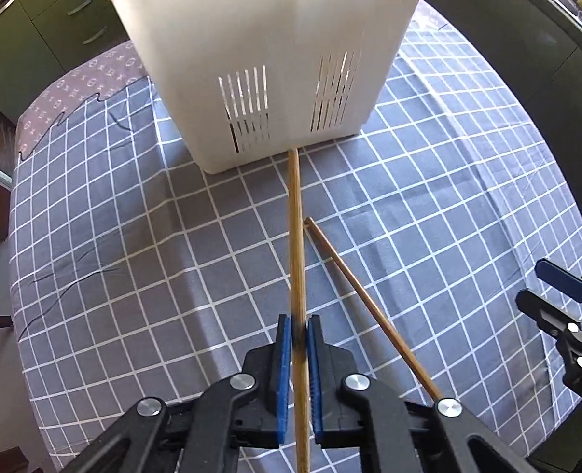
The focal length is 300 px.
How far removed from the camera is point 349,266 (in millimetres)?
200

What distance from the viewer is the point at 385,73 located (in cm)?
15.9

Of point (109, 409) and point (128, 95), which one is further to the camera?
point (128, 95)

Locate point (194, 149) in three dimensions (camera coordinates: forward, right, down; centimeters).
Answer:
(17.8, -6.1, -5.6)

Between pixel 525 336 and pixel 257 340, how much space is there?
0.22 m

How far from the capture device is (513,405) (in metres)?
0.17

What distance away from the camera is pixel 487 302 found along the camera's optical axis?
0.19m

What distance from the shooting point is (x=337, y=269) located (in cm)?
19.9

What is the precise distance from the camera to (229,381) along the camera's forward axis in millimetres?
78

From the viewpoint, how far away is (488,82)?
0.867 feet

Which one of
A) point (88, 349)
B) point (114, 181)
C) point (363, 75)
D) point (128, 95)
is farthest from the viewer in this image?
point (128, 95)

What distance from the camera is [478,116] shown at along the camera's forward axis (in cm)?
24.6

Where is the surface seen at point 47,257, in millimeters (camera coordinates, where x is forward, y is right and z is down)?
(197, -216, 15)

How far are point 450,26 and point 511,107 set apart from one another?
0.15 meters

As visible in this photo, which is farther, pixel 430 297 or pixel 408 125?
pixel 408 125

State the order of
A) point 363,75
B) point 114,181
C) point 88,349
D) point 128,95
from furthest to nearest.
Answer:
1. point 128,95
2. point 114,181
3. point 88,349
4. point 363,75

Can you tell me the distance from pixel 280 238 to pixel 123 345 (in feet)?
0.46

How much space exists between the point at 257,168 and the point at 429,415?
19.5 centimetres

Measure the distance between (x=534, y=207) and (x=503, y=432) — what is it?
21.2 cm

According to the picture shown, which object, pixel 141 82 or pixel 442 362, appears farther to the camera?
pixel 141 82

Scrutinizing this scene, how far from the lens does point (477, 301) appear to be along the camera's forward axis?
0.19 meters

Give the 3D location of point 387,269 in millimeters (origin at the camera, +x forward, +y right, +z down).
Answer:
(199, 67, 23)

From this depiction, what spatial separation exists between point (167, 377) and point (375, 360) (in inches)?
5.63
